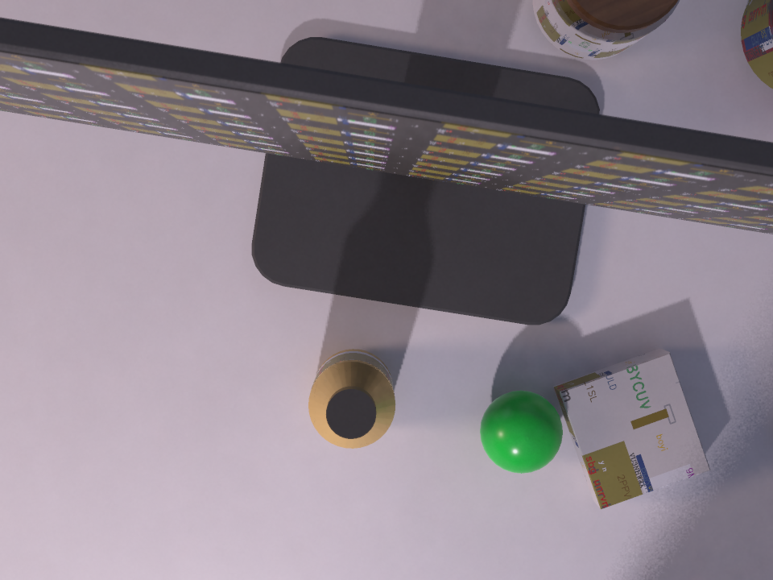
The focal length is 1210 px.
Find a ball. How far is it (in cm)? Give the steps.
Pixel: (521, 432)
Opposite edges: (491, 402), (550, 461)
Size in the image = √((550 - 491)² + (461 - 402)²) = 83 px
Physical size ≈ 5.4 cm
Distance = focal length × physical size / size in the image = 1210 × 5.4 / 83 = 78.7 cm
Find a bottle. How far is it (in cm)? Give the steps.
Pixel: (352, 399)
Opposite edges: (309, 398), (394, 398)
Size in the image = 394 - 309 = 85 px
Physical size ≈ 5.3 cm
Distance = focal length × physical size / size in the image = 1210 × 5.3 / 85 = 75.4 cm
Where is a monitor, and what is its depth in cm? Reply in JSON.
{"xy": [405, 135], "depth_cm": 40.0}
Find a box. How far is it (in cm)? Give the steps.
Pixel: (631, 428)
Opposite edges: (610, 365), (654, 490)
Size in the image = √((654 - 610)² + (490 - 365)²) = 133 px
Physical size ≈ 8.8 cm
Distance = focal length × physical size / size in the image = 1210 × 8.8 / 133 = 80.1 cm
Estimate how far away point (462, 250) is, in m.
0.818
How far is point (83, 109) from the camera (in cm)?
53.5
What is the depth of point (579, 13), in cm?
71.7
